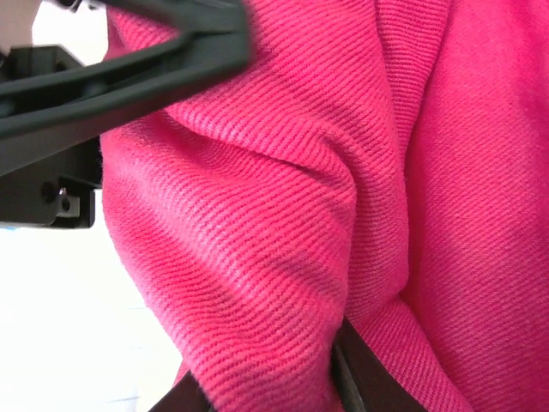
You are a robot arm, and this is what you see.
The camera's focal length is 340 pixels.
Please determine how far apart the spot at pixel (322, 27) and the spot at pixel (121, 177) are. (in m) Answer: 0.056m
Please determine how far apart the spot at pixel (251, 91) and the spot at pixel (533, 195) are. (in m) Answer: 0.087m
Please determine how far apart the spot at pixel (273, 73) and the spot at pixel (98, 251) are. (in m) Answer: 0.562m
